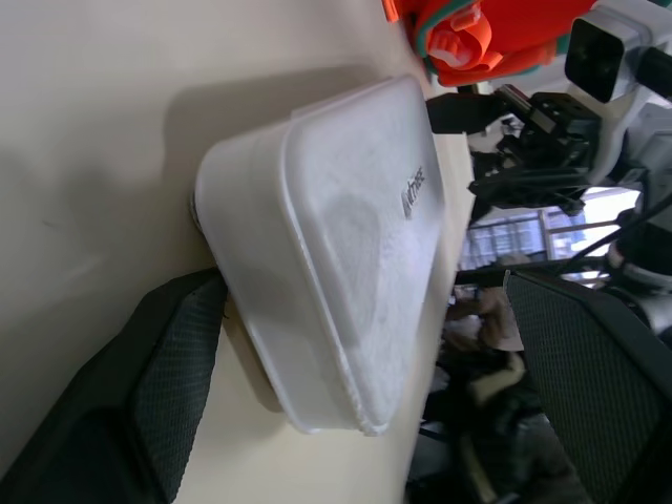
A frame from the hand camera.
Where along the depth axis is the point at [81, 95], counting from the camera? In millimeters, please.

75

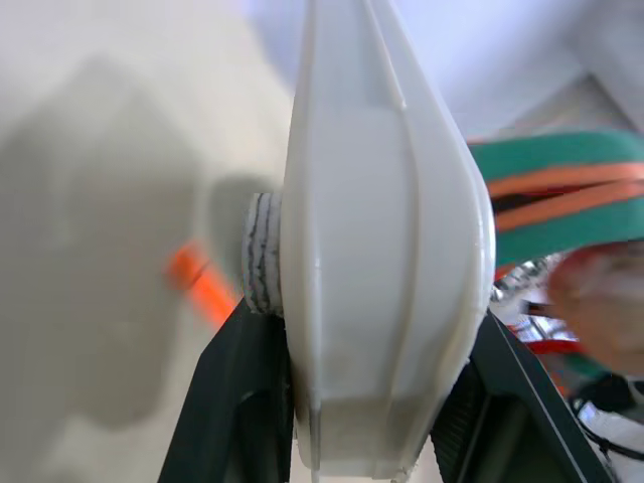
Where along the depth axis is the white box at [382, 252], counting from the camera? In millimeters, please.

55

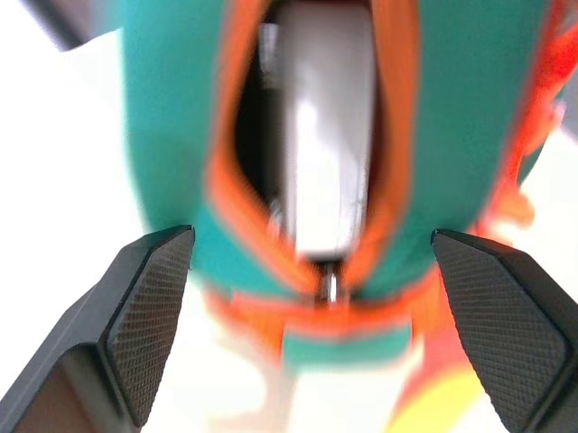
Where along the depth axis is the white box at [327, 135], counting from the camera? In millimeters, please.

84

